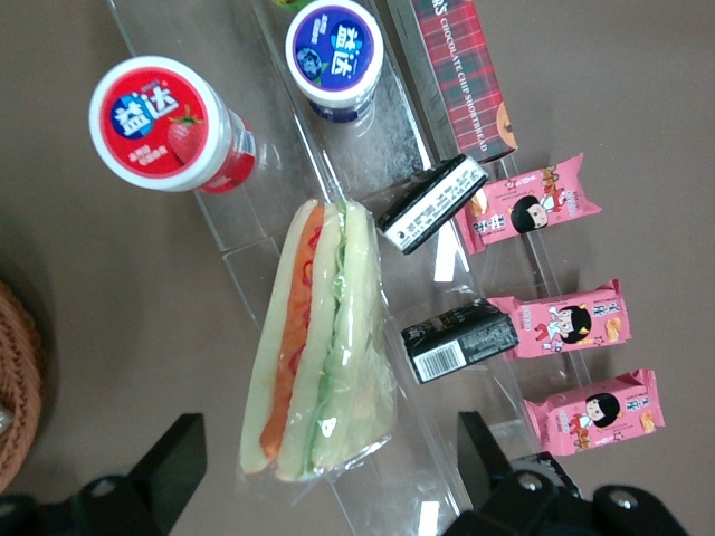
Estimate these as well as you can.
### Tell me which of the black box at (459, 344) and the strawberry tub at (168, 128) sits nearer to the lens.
the strawberry tub

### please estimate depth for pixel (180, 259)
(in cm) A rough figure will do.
approx. 41 cm

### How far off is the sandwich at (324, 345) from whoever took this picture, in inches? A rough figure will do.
approx. 8 in

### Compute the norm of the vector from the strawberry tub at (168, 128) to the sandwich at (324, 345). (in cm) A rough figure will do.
approx. 12 cm

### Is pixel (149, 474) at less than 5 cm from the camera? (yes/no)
no

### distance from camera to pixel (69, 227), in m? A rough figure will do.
approx. 0.41 m

